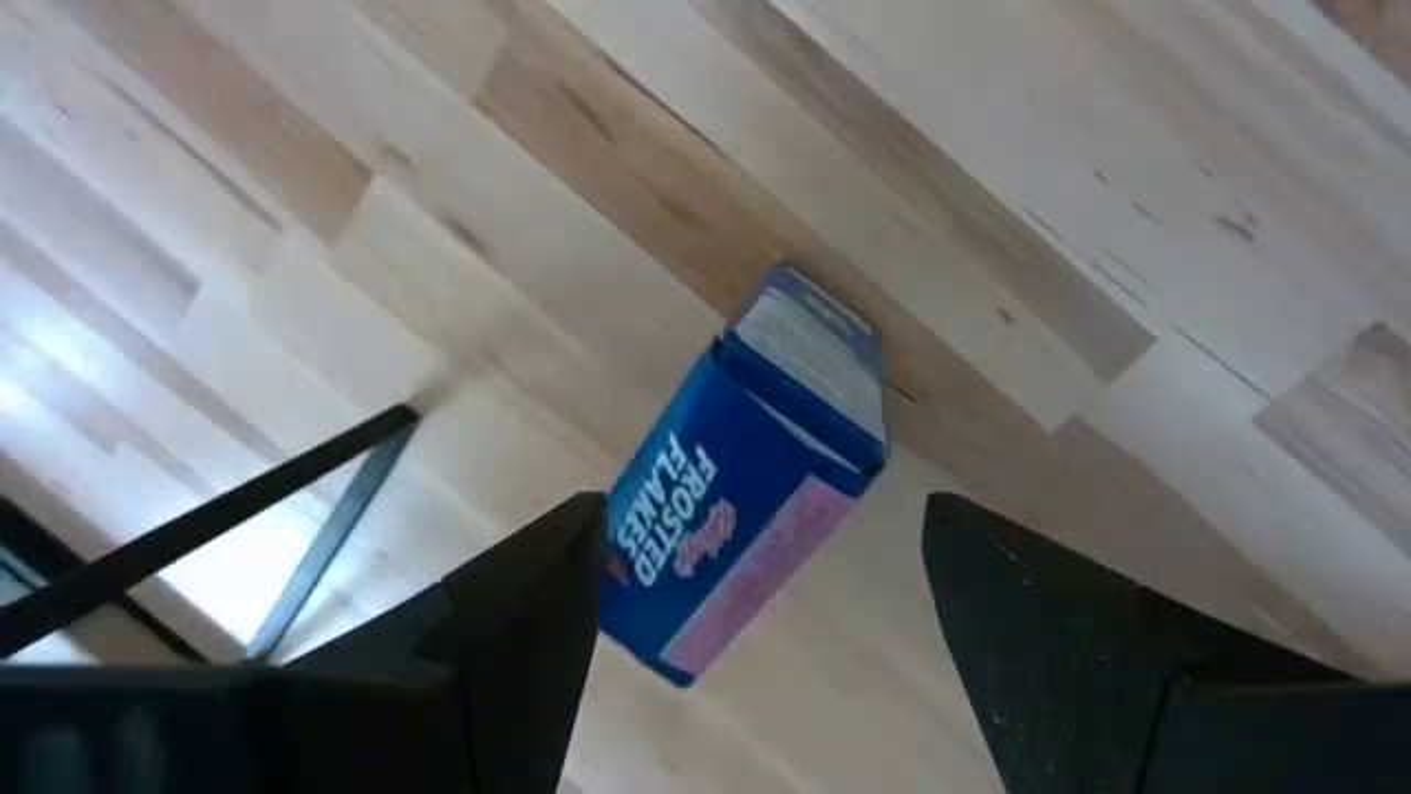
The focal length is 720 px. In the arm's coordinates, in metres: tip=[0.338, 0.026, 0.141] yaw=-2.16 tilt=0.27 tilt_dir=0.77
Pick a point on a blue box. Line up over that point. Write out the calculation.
Blue box: at (757, 464)
Going straight down, the gripper lands at: (800, 469)
Gap right in the picture ≈ -0.009 m
Gap up in the picture ≈ 0.000 m
Picture right, in the arm's axes = (cos(yaw), sin(yaw)) = (cos(-2.16), sin(-2.16)) = (-0.556, -0.831)
Picture up, in the arm's axes = (-sin(yaw), cos(yaw)) = (0.831, -0.556)
Move = gap right × picture right + gap up × picture up = -0.009 × (-0.556, -0.831) + 0.000 × (0.831, -0.556) = (0.005, 0.007) m
Goal = tip + move = (0.338, 0.026) + (0.005, 0.007) = (0.343, 0.033) m
Length of the move = √(0.005² + 0.007²) = 0.009 m
Already lined up (within 0.02 m)? 0.009 < 0.02, so yes
